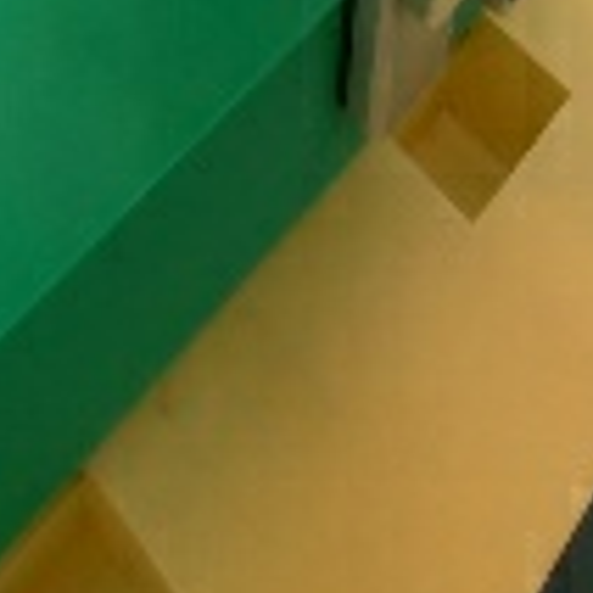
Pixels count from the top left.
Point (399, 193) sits 0.156m from the camera.
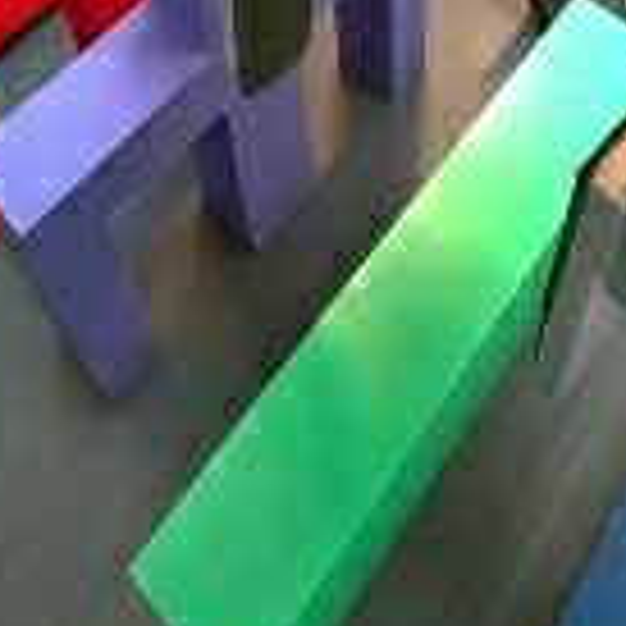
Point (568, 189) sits 0.206m from the camera.
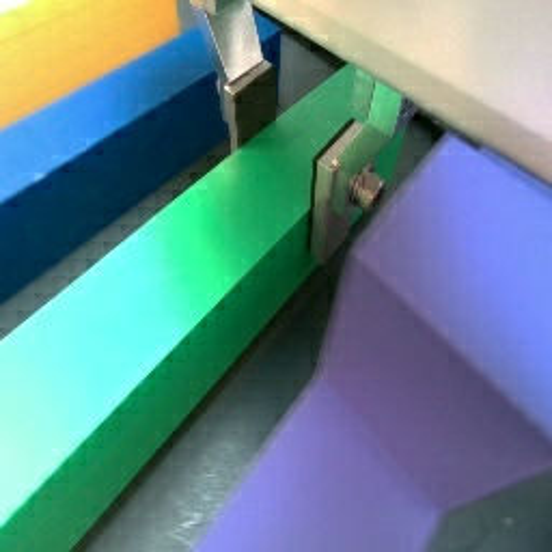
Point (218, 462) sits 0.131m from the camera.
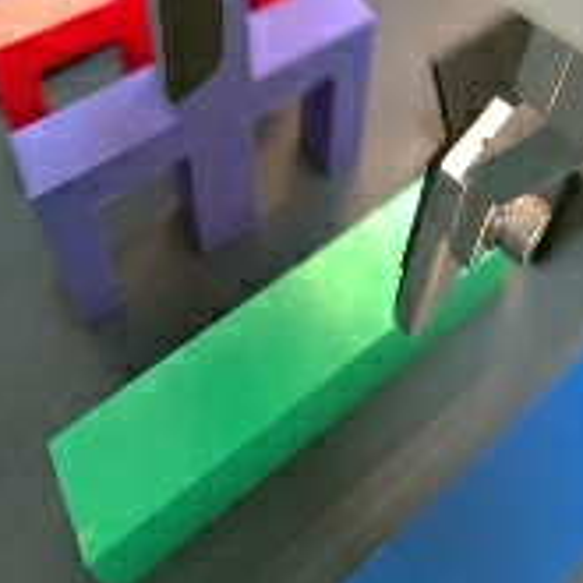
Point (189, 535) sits 0.209m from the camera.
